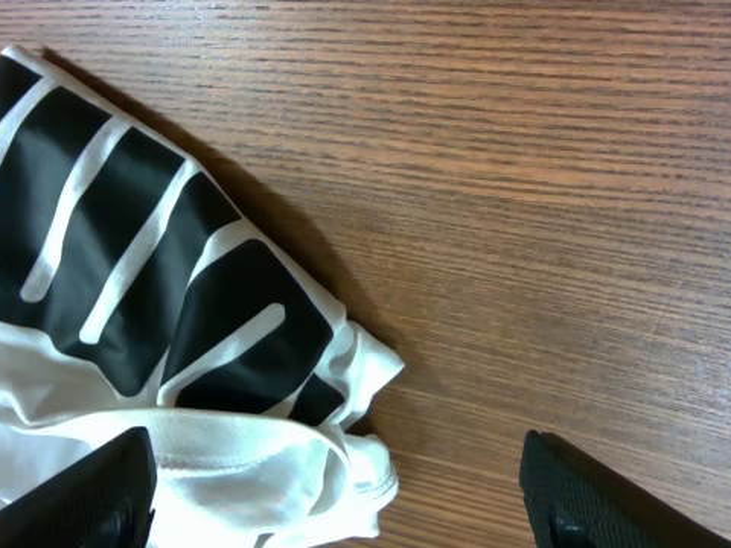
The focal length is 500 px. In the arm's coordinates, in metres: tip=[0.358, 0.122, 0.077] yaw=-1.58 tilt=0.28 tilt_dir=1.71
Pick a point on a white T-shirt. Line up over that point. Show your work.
White T-shirt: pixel (90, 309)
Spot straight below the gripper: (419, 263)
Offset right in the image: about -0.108 m
Offset up in the image: about -0.016 m
Image right, in the arm's axes = (cos(yaw), sin(yaw)) = (cos(-1.58), sin(-1.58)) = (-0.009, -1.000)
Image up, in the arm's axes = (-sin(yaw), cos(yaw)) = (1.000, -0.009)
Move = offset right * image right + offset up * image up = -0.108 * (-0.009, -1.000) + (-0.016) * (1.000, -0.009) = (-0.015, 0.108) m
Goal = tip + move = (0.358, 0.122) + (-0.015, 0.108) = (0.343, 0.230) m
Length of the move = sqrt((-0.015)^2 + 0.108^2) = 0.109 m
Lined up to begin with (within 0.02 m)? 0.109 >= 0.02, so no
